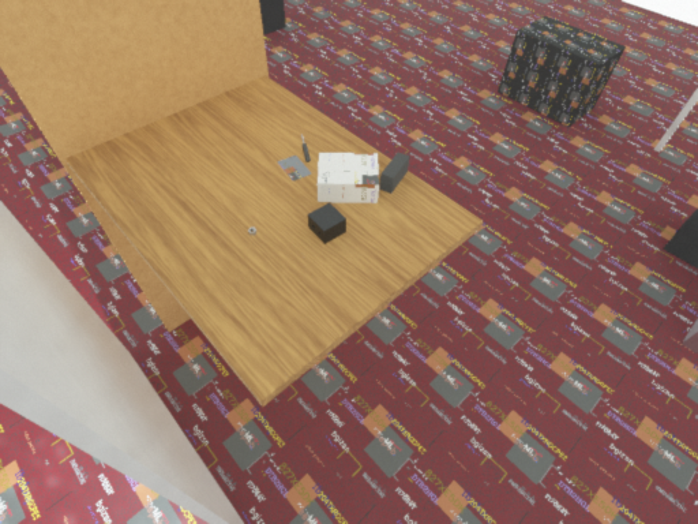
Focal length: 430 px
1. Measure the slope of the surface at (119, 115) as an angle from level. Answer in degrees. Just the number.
90
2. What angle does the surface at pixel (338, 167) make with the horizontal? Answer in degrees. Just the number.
0
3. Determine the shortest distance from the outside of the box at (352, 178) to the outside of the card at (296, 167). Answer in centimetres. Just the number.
2.0
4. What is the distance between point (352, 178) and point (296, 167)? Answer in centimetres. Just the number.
18.4
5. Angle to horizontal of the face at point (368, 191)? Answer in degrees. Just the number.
89
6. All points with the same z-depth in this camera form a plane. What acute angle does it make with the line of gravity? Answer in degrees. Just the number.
52
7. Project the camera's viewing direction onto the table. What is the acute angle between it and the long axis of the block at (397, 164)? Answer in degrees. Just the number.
28
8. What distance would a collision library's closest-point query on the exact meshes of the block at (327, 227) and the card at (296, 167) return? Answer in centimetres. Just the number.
14.9
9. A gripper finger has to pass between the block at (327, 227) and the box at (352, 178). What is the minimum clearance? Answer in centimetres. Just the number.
4.5
